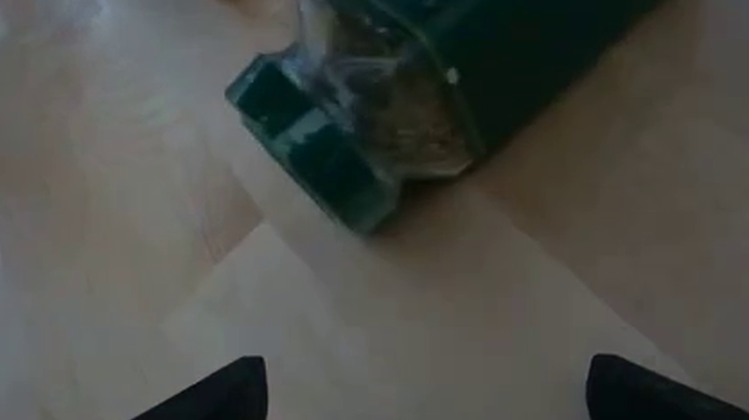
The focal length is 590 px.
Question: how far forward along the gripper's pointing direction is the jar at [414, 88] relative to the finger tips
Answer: 2.4 centimeters

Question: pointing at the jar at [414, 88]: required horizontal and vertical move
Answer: 0.3 centimeters left; 5.1 centimeters up

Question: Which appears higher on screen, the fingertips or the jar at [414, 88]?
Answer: the jar at [414, 88]

